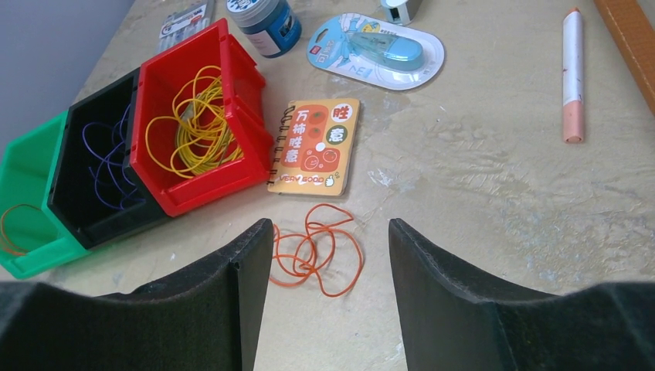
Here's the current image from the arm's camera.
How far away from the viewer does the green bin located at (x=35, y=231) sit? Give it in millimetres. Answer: 433 mm
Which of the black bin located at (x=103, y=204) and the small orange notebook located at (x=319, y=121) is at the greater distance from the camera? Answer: The black bin
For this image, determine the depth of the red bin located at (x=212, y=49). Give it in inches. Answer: 14.8 in
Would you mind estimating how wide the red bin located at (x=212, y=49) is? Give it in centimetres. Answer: 16.4 cm
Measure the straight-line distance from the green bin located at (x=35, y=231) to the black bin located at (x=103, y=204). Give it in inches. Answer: 4.9 in
